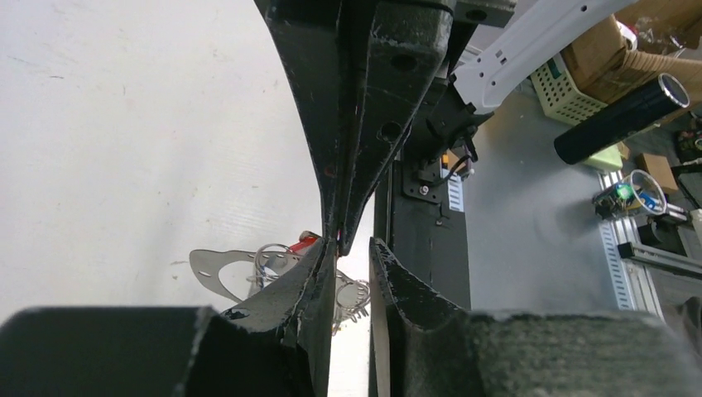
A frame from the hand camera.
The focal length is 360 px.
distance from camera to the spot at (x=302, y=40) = 11.1 centimetres
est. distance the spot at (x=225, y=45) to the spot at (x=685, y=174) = 387.0 centimetres
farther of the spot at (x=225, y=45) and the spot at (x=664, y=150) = the spot at (x=664, y=150)
